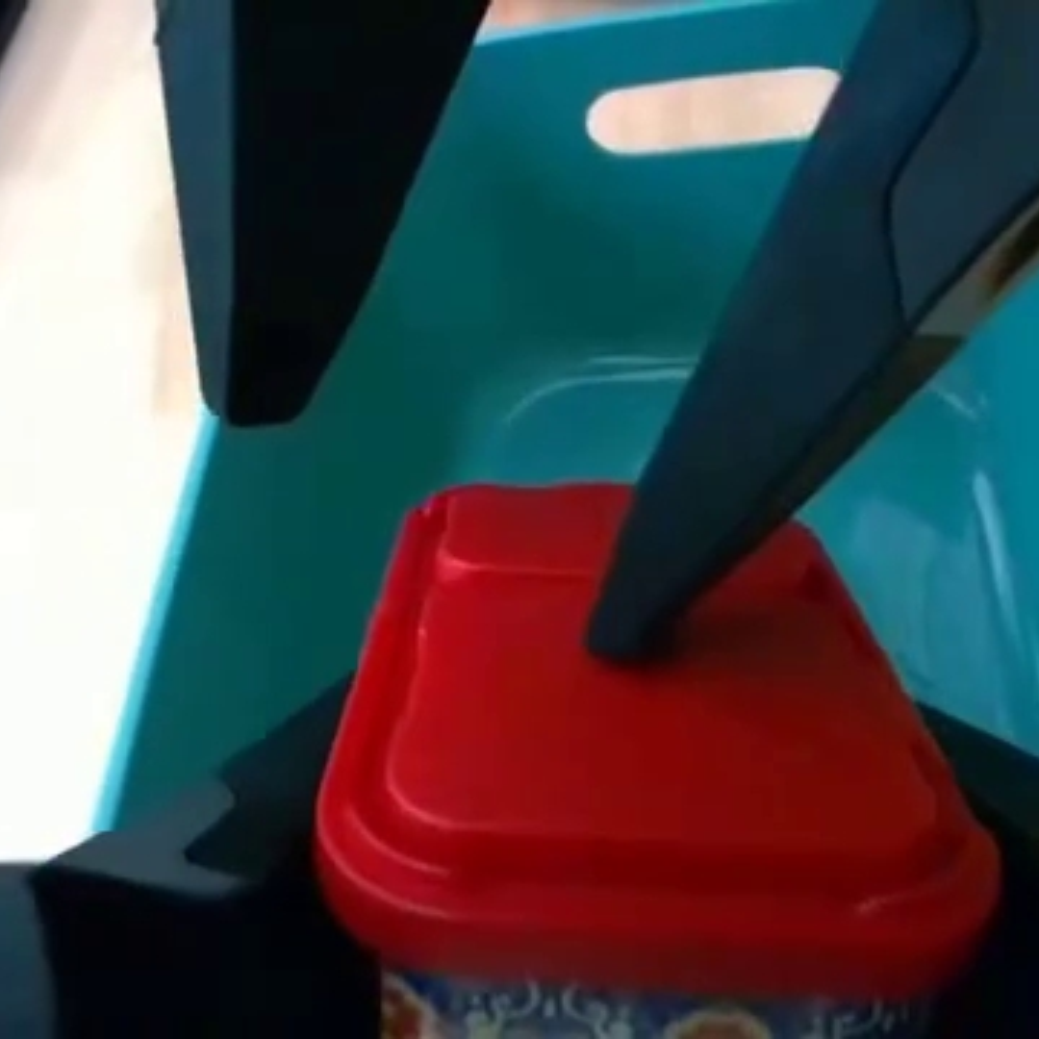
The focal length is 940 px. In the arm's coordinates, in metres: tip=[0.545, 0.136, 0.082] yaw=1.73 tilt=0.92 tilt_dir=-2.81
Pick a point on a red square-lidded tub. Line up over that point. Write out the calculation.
Red square-lidded tub: pixel (650, 760)
Spot straight below the gripper: (591, 691)
Error right in the picture ≈ 0.009 m
Error up in the picture ≈ -0.021 m
Picture right, in the arm's axes = (cos(yaw), sin(yaw)) = (cos(1.73), sin(1.73)) = (-0.159, 0.987)
Picture up, in the arm's axes = (-sin(yaw), cos(yaw)) = (-0.987, -0.159)
Move = error right * picture right + error up * picture up = 0.009 * (-0.159, 0.987) + (-0.021) * (-0.987, -0.159) = (0.019, 0.012) m
Goal = tip + move = (0.545, 0.136) + (0.019, 0.012) = (0.564, 0.148) m
Distance to move = sqrt(0.019^2 + 0.012^2) = 0.022 m
Lined up already (within 0.02 m)? 0.022 >= 0.02, so no
